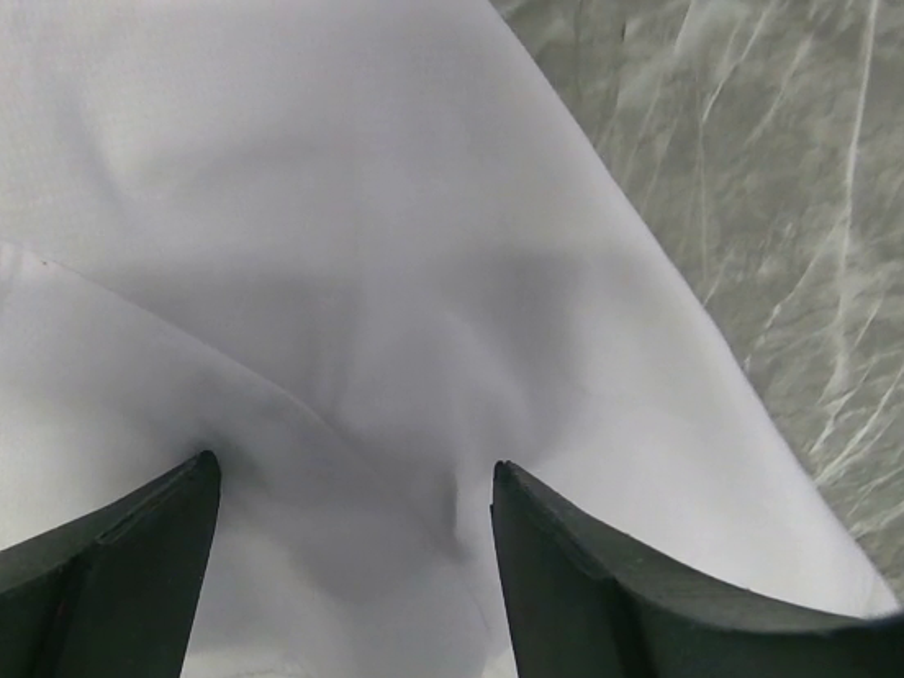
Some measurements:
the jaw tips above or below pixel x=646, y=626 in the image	above
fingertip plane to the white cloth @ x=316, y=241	3 cm
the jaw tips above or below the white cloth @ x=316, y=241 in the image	below
